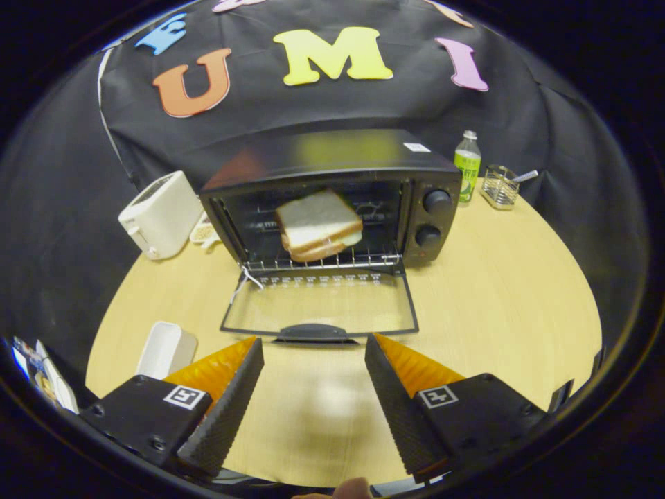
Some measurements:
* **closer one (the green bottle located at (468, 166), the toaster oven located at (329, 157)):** toaster oven
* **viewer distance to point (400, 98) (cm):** 54
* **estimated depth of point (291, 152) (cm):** 30
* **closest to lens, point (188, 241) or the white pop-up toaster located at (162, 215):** white pop-up toaster located at (162, 215)
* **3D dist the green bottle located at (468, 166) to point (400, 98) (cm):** 39
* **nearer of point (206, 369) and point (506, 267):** point (206, 369)
